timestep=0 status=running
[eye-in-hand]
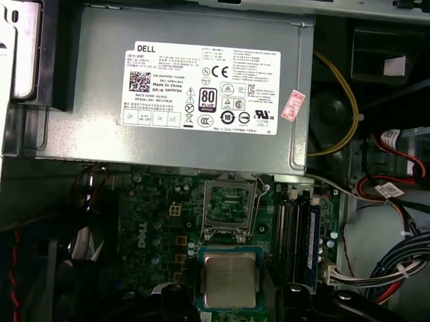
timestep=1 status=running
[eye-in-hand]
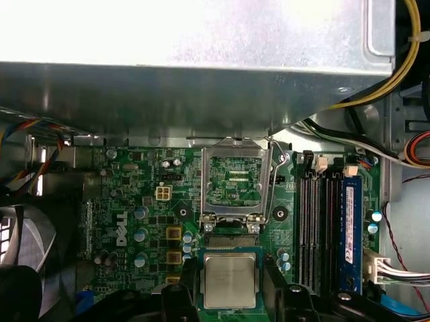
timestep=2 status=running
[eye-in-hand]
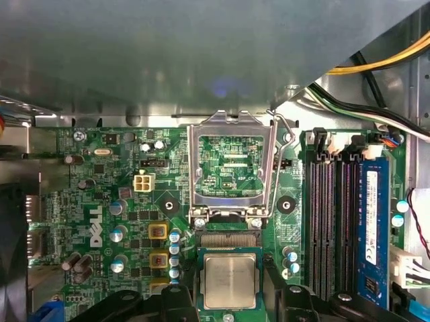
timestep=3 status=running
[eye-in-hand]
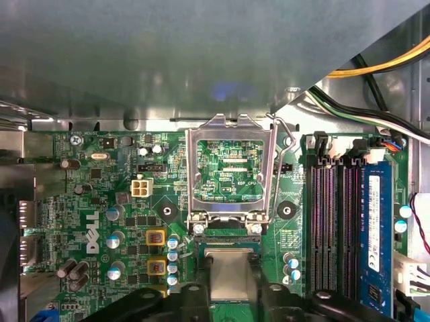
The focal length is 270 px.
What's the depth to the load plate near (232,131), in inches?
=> 5.6 inches
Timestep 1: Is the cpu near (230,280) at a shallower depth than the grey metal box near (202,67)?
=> No
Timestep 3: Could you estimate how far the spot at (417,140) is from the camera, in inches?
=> 7.0 inches
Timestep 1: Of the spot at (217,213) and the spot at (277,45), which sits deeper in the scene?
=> The spot at (217,213)
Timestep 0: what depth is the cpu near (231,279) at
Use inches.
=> 5.9 inches
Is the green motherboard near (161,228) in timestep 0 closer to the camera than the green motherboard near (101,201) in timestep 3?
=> No
